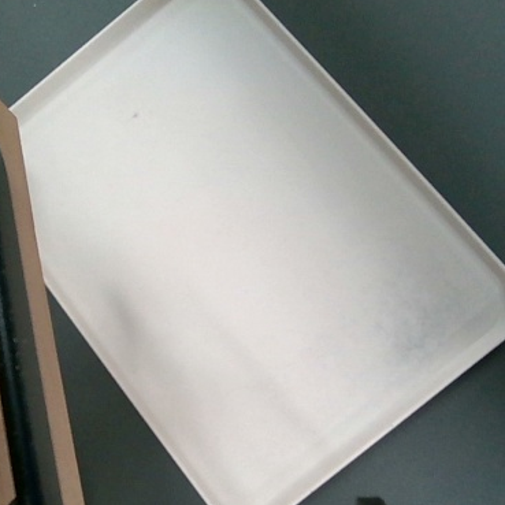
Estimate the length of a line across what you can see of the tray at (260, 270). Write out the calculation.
Actual size ~ 36.6 cm
Edge pixels: (85, 44), (391, 428)
Apparent size = sqrt((391 - 85)**2 + (428 - 44)**2) = 491 px
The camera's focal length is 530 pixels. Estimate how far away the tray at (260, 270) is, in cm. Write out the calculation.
Distance = focal length * actual size / apparent size = 530 * 36.6 / 491 = 39.5 cm
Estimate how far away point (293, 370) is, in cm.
36.9
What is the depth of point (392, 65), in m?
0.376
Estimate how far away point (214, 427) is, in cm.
37.3
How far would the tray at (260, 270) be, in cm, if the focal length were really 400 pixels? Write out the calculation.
Distance = focal length * actual size / apparent size = 400 * 36.6 / 491 = 29.8 cm
